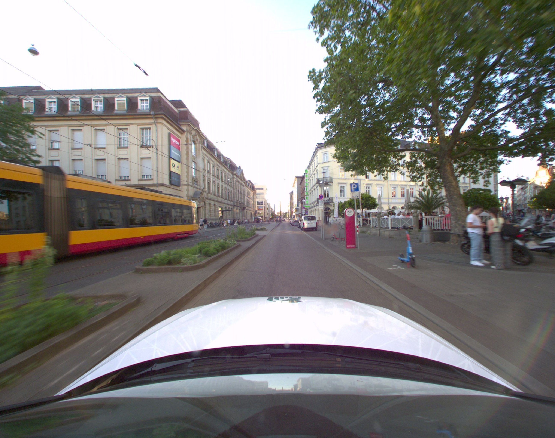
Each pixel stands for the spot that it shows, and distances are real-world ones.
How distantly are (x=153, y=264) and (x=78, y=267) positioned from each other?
10.4ft

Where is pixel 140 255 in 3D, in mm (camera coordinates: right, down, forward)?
(-6006, 1581, 8832)

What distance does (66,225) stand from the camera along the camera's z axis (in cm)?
764

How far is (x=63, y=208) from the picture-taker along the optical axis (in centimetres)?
759

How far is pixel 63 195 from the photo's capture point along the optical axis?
755cm

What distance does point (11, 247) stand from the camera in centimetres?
602

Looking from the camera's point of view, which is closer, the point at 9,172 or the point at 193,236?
the point at 9,172

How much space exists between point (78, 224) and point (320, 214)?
3717 centimetres

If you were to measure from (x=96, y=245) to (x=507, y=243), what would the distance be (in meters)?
14.2

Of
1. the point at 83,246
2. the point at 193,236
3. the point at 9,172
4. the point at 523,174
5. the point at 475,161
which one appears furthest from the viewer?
the point at 193,236

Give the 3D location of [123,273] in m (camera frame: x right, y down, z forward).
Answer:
(-4.17, 1.46, 5.49)

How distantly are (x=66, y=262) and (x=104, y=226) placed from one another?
1.97 meters

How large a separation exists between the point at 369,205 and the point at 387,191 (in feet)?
84.1

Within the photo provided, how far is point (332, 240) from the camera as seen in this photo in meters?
14.2

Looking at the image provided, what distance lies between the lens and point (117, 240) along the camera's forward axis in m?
9.84

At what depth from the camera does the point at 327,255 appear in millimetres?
8590

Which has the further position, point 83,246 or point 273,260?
point 83,246

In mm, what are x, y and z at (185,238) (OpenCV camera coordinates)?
(-7285, 1590, 15703)

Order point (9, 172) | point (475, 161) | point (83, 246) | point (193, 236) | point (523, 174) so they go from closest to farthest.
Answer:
point (9, 172) < point (83, 246) < point (523, 174) < point (475, 161) < point (193, 236)

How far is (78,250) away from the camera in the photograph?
8.02 meters

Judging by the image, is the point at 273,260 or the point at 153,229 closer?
the point at 273,260

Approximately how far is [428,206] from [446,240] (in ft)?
34.3

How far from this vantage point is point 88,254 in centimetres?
948
